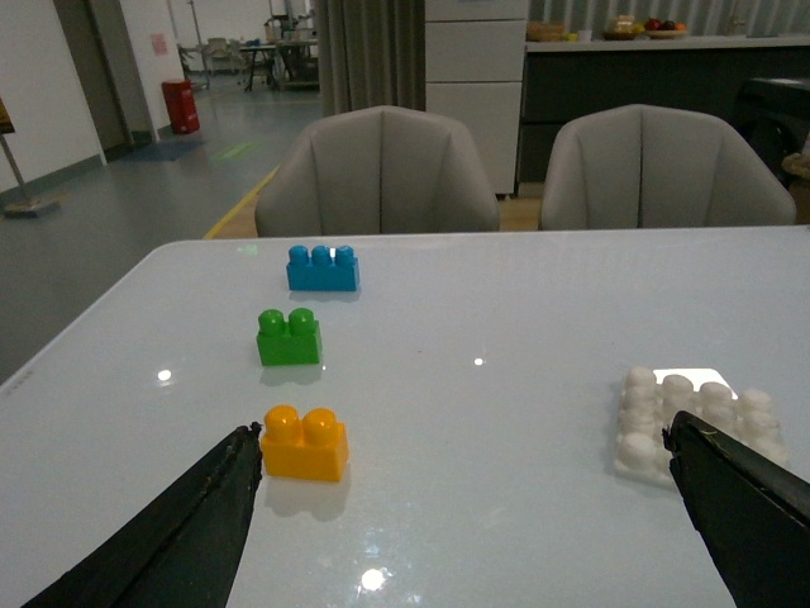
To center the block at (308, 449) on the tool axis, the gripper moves 0.08 metres left and 0.22 metres down.
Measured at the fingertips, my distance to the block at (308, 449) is 0.32 metres.
